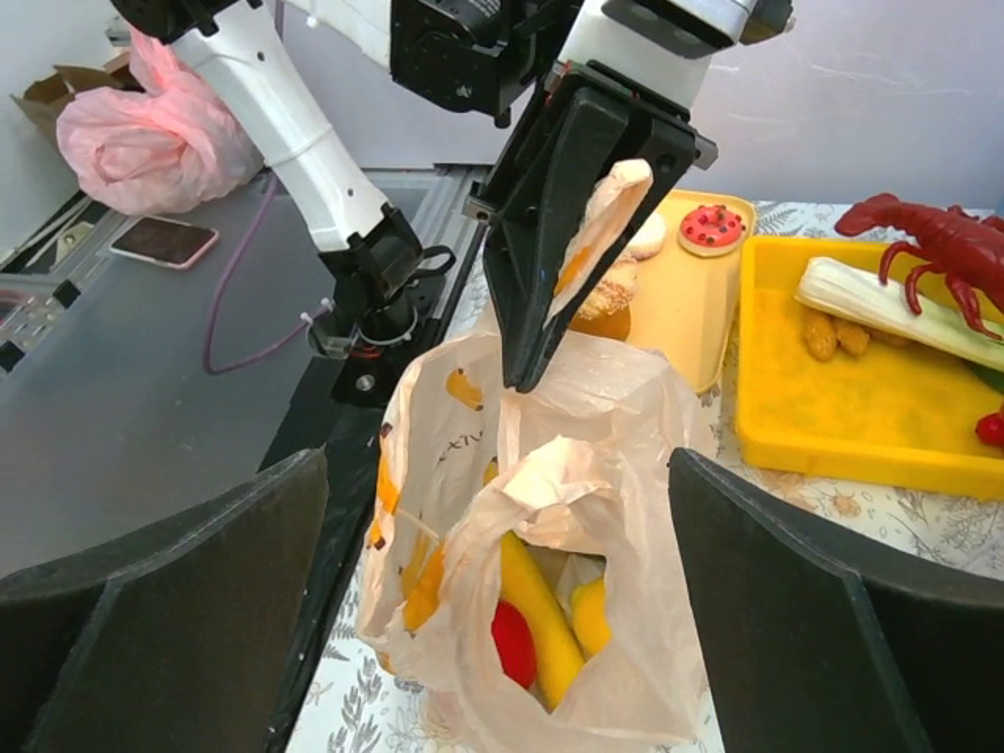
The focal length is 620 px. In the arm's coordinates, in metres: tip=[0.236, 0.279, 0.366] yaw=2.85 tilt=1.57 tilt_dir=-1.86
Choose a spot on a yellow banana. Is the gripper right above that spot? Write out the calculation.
Yellow banana: pixel (524, 587)
Spot straight below the gripper: (556, 743)
Offset right in the picture ≈ -0.016 m
Offset up in the picture ≈ 0.092 m
Picture right, in the arm's axes = (cos(yaw), sin(yaw)) = (cos(2.85), sin(2.85)) = (-0.958, 0.287)
Picture up, in the arm's axes = (-sin(yaw), cos(yaw)) = (-0.287, -0.958)
Move = offset right × picture right + offset up × picture up = -0.016 × (-0.958, 0.287) + 0.092 × (-0.287, -0.958) = (-0.011, -0.093) m
Target = tip + move = (0.236, 0.279) + (-0.011, -0.093) = (0.225, 0.186) m
Distance to move = √((-0.011)² + (-0.093)²) = 0.094 m
Lined up (within 0.02 m)? 0.094 ≥ 0.02, so no
